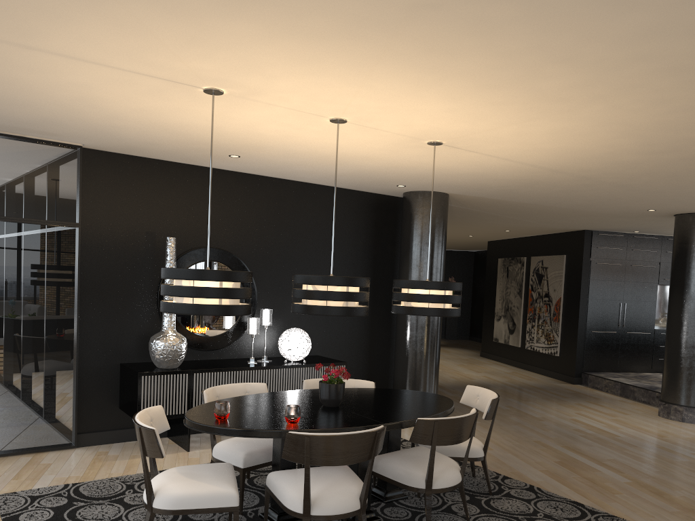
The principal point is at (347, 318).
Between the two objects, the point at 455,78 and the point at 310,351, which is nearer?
the point at 455,78

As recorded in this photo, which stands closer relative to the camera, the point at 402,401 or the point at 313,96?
the point at 313,96

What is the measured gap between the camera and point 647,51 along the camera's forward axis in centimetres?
269

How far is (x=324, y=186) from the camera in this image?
688 cm

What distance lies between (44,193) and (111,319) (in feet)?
4.10

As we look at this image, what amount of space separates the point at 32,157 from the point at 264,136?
6.94 feet

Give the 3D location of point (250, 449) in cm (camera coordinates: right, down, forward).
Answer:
(-68, 92, 420)

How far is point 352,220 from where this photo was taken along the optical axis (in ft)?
23.5

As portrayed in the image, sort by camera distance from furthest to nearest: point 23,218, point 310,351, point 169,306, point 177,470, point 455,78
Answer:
1. point 310,351
2. point 23,218
3. point 177,470
4. point 169,306
5. point 455,78

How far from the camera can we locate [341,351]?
7.20 meters

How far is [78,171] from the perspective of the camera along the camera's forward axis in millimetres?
5361

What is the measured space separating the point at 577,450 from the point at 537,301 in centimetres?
601

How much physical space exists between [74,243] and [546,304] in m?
8.78

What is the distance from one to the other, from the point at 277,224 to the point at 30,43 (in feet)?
12.3

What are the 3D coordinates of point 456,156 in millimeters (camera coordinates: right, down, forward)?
(916, -1359, 5037)

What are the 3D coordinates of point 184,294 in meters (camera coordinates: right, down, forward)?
(-0.91, -0.13, 3.37)

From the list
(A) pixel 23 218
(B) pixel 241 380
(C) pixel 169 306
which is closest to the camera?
(C) pixel 169 306

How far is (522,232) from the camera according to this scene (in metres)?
11.5

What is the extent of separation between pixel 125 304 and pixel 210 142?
1811mm

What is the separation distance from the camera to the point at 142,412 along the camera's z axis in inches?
143

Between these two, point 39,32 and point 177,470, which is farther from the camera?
point 177,470

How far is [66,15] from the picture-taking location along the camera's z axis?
258 centimetres

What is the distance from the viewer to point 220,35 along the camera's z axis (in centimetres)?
273
